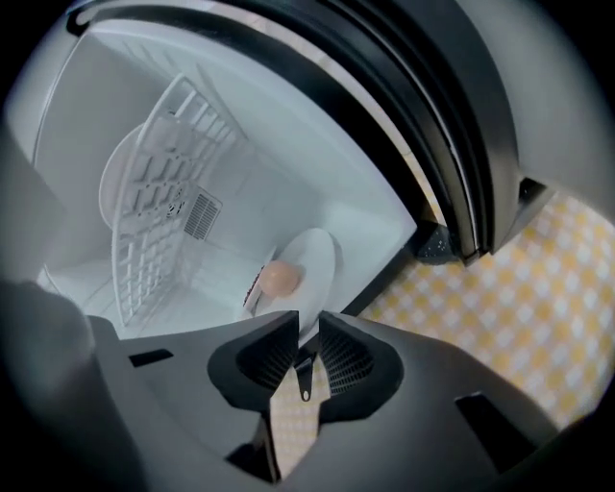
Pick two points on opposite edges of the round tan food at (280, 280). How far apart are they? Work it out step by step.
Actual size ≈ 4.0 cm
Edges: (280, 260), (280, 297)
Size in the image = 297 - 260 = 37 px
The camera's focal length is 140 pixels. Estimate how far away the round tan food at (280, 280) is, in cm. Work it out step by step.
Depth = focal length * actual size / size in the image = 140 * 4.0 / 37 = 15.1 cm
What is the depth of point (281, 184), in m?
0.242
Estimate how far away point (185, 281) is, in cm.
27.8
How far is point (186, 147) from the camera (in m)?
0.117
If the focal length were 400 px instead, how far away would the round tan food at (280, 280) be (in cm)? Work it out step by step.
Depth = focal length * actual size / size in the image = 400 * 4.0 / 37 = 43.2 cm
